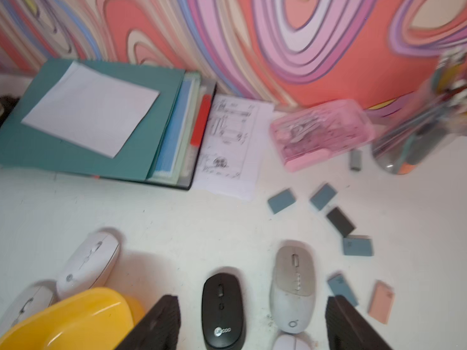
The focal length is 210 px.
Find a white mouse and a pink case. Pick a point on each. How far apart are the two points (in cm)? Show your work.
White mouse: at (293, 285), depth ≈ 30.7 cm
Pink case: at (321, 132), depth ≈ 42.8 cm
Offset across the image ≈ 24.7 cm
Depth offset = 42.8 - 30.7 = 12.1 cm
Straight-line distance = √(offset across the image² + depth offset²) = √(24.7² + 12.1²) = 27.5 cm
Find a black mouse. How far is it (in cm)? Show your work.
Location: (223, 326)
Edge pixels: (201, 317), (243, 313)
Apparent size = √((243 - 201)² + (317 - 313)²) = 42 px
Real size ≈ 5.8 cm
Distance from the camera = focal length × real size / apparent size = 210 × 5.8 / 42 = 29.0 cm
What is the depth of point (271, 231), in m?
0.366
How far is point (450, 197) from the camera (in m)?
0.405
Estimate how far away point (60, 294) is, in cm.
30.1
